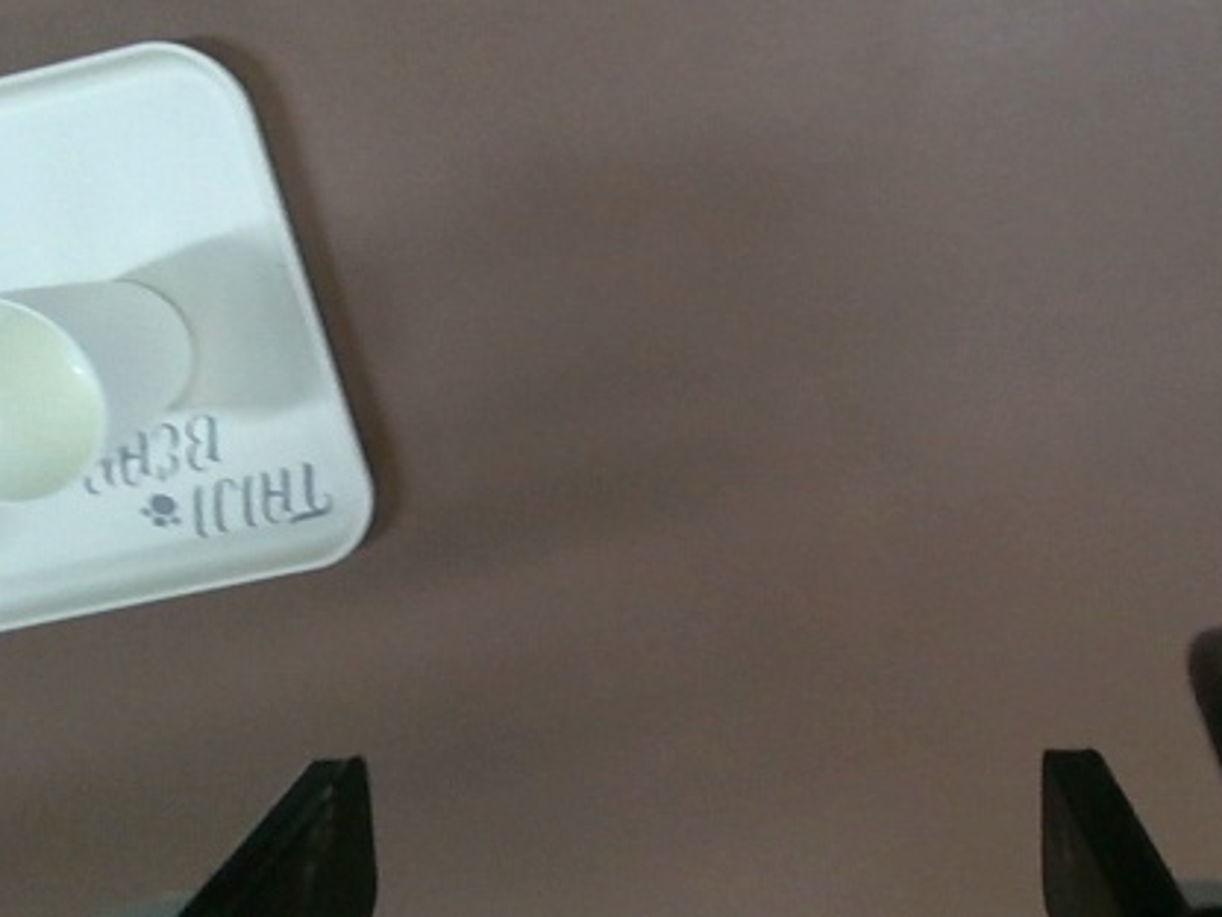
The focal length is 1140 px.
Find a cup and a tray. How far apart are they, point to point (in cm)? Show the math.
Cup: at (13, 395), depth ≈ 42.7 cm
Tray: at (98, 142), depth ≈ 44.7 cm
Gap across the image ≈ 10.1 cm
Depth gap = 44.7 - 42.7 = 2.0 cm
Straight-line distance = √(gap across the image² + depth gap²) = √(10.1² + 2.0²) = 10.3 cm
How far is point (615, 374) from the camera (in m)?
0.469
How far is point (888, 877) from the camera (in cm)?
52.5
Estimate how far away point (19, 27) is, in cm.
43.9
